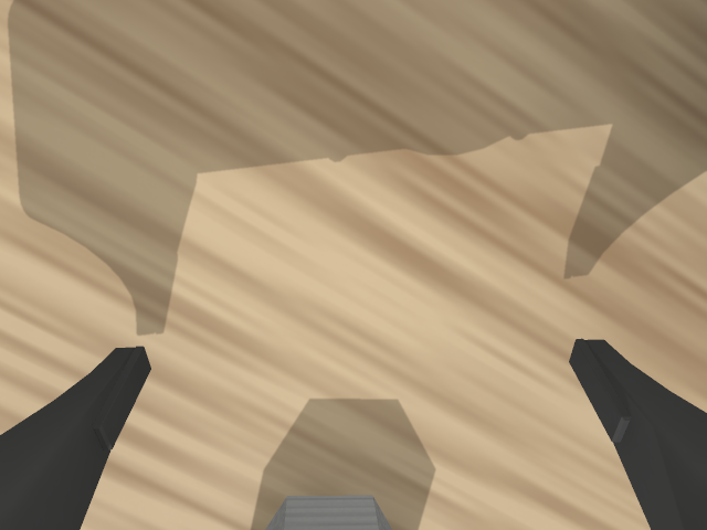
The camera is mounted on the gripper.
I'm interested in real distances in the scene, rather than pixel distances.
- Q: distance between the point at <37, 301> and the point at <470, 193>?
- 8.8 cm
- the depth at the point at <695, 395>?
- 10.8 cm
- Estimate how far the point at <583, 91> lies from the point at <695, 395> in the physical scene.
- 7.2 cm
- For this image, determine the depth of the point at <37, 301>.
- 9.4 cm
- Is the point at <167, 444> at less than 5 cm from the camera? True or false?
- false
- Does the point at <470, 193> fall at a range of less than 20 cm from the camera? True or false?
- true
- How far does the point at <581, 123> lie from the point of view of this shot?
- 9.6 cm
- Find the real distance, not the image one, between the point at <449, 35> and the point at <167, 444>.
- 9.9 cm
